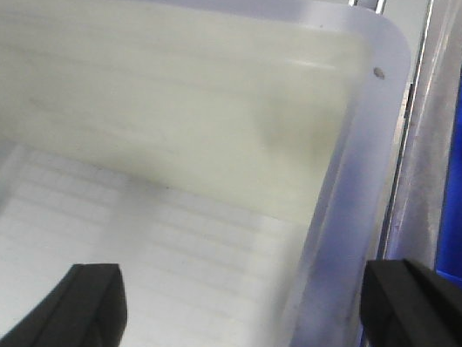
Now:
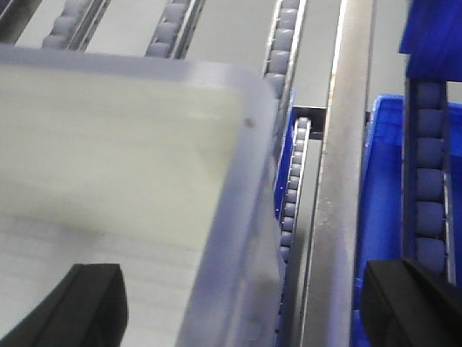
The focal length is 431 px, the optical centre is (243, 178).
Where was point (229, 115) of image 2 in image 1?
[348, 65]
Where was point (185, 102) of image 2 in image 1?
[298, 46]
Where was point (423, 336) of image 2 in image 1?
on the gripper
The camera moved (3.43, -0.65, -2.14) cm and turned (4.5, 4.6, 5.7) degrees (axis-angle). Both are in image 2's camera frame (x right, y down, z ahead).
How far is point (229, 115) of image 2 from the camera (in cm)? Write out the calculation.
Match in image 1: (348, 65)
Lens distortion: small
With the camera's turn undone = (348, 65) rotated by (-4.5, -4.6, -5.7) degrees = (301, 94)
Disparity in x = 301 - 229 = 72 px
Pixels from centre = 301 - 243 = 58 px
Depth = (focal length * move right - pixels from centre * move ahead) / disparity = (431 * 3.43 - 58 * (-2.14)) / 72 = (1478.33 - (-124.12)) / 72 = 1602.45 / 72 = 22.3 cm
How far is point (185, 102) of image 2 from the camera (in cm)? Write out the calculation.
Match in image 1: (298, 46)
Lens distortion: small
With the camera's turn undone = (298, 46) rotated by (-4.5, -4.6, -5.7) degrees = (251, 80)
Disparity in x = 251 - 185 = 66 px
Pixels from centre = 251 - 243 = 8 px
Depth = (focal length * move right - pixels from centre * move ahead) / disparity = (431 * 3.43 - 8 * (-2.14)) / 66 = (1478.33 - (-17.12)) / 66 = 1495.45 / 66 = 22.7 cm
